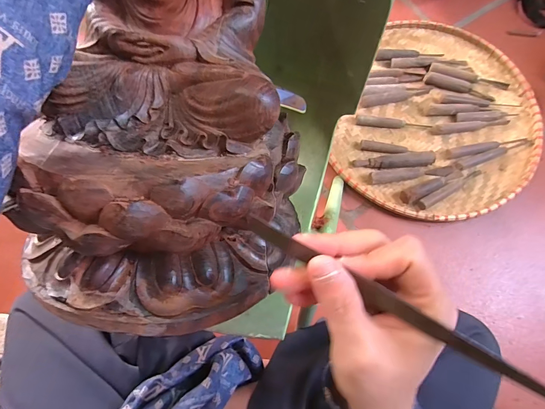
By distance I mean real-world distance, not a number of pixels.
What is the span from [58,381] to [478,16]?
3.698ft

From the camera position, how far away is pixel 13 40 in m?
0.169

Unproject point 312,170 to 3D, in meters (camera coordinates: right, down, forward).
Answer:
(0.052, -0.045, 0.428)

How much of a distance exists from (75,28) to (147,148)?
0.084 m

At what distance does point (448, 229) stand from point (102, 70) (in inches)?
25.61

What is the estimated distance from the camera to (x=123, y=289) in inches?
9.37

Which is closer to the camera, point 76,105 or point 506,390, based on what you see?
point 76,105

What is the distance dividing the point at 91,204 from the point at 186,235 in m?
0.057

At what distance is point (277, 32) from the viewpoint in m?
0.322

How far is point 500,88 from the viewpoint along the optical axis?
0.751 meters

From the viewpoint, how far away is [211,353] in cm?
43.6

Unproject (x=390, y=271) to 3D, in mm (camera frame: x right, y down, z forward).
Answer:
(59, 34, 164)

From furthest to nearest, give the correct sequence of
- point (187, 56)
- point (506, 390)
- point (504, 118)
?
point (504, 118) → point (506, 390) → point (187, 56)

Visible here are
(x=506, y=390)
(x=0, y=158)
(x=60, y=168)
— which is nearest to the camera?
(x=0, y=158)

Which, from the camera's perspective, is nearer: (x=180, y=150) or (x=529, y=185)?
(x=180, y=150)

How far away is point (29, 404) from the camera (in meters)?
0.378

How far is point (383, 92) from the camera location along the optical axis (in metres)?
0.730

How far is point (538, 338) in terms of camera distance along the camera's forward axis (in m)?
0.584

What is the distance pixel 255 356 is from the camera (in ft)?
1.573

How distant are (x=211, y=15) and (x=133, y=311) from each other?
0.755ft

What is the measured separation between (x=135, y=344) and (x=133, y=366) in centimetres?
2.6

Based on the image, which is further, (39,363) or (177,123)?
(39,363)

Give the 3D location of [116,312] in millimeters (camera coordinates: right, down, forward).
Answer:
(-112, 77, 234)
